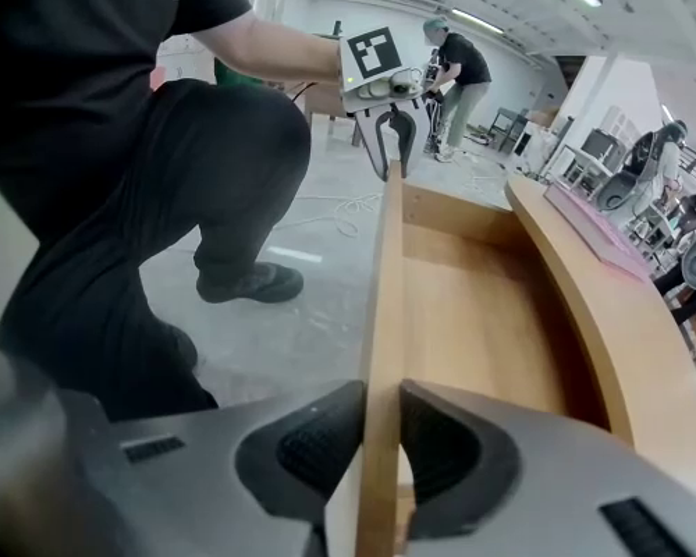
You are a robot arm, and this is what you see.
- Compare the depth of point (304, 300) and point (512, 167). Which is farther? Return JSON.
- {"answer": "point (512, 167)"}
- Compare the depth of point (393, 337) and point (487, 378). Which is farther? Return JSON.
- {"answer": "point (487, 378)"}
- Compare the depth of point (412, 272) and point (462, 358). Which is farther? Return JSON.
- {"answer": "point (412, 272)"}
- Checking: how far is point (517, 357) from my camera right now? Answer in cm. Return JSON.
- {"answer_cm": 15.4}
